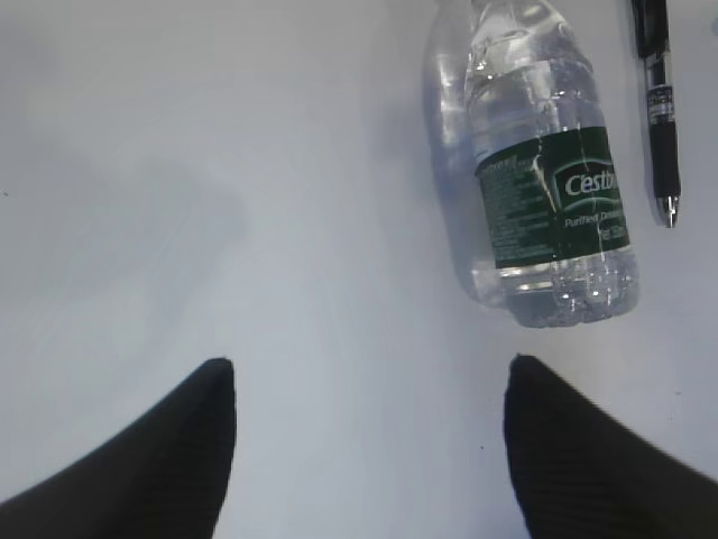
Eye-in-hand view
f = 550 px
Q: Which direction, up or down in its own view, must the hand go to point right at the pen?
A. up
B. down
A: A
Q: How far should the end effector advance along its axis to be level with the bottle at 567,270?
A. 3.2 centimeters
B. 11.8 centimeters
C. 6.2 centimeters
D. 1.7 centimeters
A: B
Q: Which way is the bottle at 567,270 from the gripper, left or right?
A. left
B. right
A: B
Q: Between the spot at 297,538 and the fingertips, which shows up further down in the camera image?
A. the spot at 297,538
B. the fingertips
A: A
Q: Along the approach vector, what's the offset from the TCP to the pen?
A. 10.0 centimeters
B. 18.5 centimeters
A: B
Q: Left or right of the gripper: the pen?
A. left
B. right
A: B
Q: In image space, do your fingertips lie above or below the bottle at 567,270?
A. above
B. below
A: B
